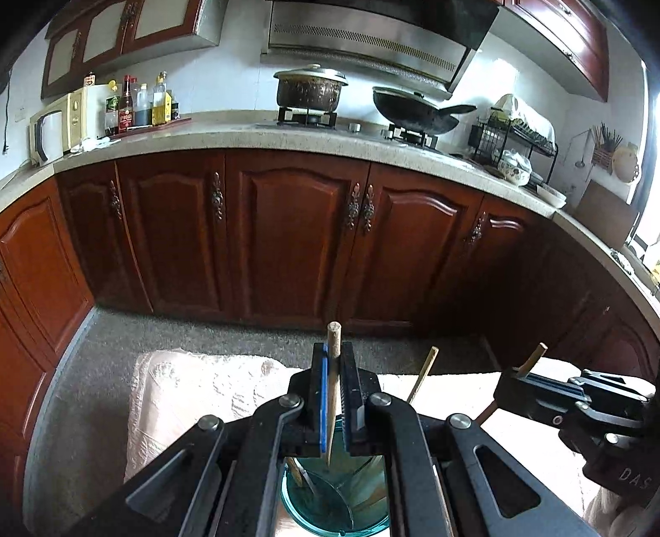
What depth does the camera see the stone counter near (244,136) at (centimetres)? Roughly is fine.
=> roughly 56cm
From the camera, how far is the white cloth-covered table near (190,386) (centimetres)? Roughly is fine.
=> roughly 26cm
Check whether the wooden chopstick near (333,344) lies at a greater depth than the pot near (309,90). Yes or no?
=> no
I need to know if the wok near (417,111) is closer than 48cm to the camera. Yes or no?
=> no
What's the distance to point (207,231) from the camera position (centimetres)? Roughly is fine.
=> roughly 73cm
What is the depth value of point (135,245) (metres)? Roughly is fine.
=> roughly 0.73m
